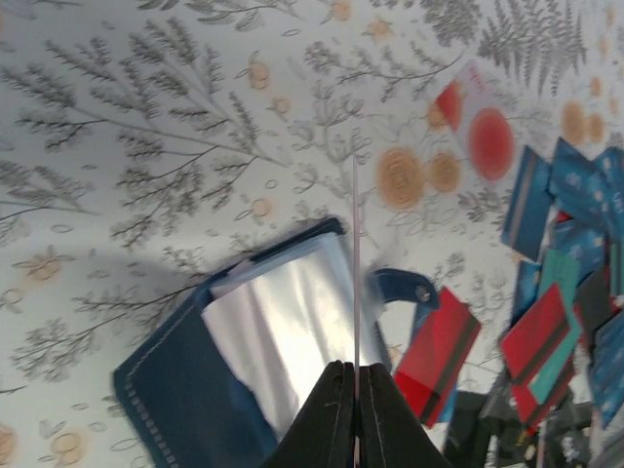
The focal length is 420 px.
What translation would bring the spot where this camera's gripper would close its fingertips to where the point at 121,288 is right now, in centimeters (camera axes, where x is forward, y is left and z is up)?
(9.7, 9.3, 1.1)

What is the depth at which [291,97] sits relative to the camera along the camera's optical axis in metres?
0.23

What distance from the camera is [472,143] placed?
29.7 cm

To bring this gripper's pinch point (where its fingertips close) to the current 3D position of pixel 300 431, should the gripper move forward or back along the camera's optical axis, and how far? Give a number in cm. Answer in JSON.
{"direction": "back", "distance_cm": 3.1}

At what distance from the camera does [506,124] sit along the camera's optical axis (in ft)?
1.03

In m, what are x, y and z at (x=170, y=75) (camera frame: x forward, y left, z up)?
(0.198, 0.064, 0.072)

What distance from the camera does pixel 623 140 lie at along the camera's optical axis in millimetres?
408

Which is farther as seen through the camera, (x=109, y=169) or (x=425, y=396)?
(x=425, y=396)

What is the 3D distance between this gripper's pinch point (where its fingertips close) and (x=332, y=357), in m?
0.14

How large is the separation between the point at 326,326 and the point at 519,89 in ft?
0.81

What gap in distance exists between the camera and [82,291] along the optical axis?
18.4cm

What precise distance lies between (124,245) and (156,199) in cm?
2.4

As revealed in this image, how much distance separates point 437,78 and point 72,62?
0.689 feet

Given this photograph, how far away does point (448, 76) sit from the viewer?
0.28 m

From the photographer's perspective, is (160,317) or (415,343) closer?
(160,317)

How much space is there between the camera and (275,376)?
21.1 centimetres

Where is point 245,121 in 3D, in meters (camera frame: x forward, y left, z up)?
(0.216, 0.033, 0.057)

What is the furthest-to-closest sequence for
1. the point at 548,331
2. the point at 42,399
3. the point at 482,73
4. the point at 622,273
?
the point at 622,273 → the point at 548,331 → the point at 482,73 → the point at 42,399

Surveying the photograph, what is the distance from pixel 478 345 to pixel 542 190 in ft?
0.47

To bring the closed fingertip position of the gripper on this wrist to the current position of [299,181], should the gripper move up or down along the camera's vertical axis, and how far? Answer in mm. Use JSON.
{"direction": "up", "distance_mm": 62}

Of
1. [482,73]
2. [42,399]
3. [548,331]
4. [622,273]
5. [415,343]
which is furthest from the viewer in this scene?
[622,273]

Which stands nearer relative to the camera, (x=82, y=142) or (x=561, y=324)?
(x=82, y=142)

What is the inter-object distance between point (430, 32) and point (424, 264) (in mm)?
155

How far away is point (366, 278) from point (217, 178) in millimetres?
104

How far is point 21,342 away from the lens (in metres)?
0.17

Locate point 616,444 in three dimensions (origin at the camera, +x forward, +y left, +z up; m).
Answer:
(0.417, -0.323, -0.223)

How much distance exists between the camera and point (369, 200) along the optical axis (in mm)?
254
